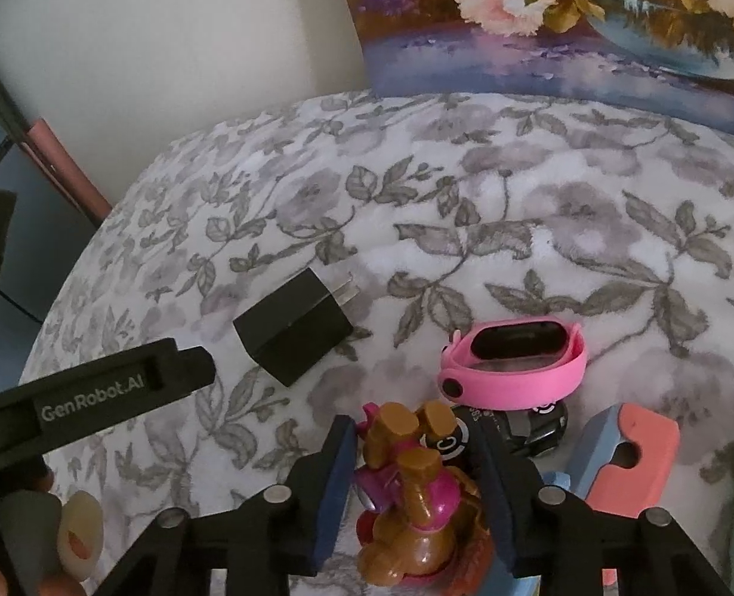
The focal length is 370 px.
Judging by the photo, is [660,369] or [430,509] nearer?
[430,509]

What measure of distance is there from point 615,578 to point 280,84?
2.035 ft

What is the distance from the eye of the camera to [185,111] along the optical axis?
0.595m

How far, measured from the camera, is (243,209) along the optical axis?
0.325m

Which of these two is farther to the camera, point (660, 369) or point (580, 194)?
point (580, 194)

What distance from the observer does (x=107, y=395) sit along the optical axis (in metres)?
0.088

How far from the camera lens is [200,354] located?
16.1 centimetres

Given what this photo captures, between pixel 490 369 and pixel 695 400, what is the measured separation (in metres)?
0.103

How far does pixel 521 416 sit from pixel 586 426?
30 millimetres

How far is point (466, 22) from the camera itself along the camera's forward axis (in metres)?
0.255

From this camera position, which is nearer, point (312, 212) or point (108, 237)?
point (312, 212)

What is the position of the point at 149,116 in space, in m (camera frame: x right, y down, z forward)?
(-0.502, -0.416, 0.652)

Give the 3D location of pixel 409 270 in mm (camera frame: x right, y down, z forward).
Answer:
(24, -16, 210)

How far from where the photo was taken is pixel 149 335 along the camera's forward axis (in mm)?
279

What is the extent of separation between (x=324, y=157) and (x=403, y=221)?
0.438ft

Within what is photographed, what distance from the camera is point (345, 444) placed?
0.316ft

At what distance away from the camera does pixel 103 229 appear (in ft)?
1.697

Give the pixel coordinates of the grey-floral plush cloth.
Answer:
[523,243]
